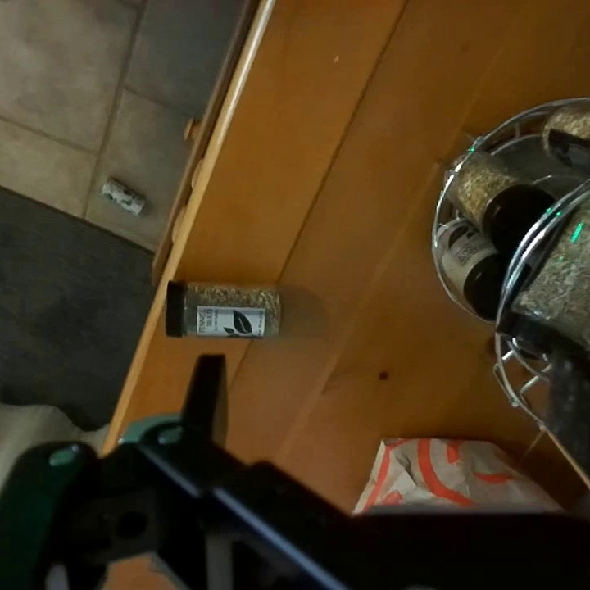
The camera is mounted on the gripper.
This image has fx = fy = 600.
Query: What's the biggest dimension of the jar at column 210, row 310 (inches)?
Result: Somewhere around 3.4 in.
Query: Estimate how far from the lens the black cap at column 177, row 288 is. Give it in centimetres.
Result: Around 46.5 cm.
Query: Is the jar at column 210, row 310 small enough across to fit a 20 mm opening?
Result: no
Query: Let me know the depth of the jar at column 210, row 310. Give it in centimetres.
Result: Maybe 45.6 cm.
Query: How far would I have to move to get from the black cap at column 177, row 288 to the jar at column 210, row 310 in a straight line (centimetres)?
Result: They're about 3.2 cm apart.
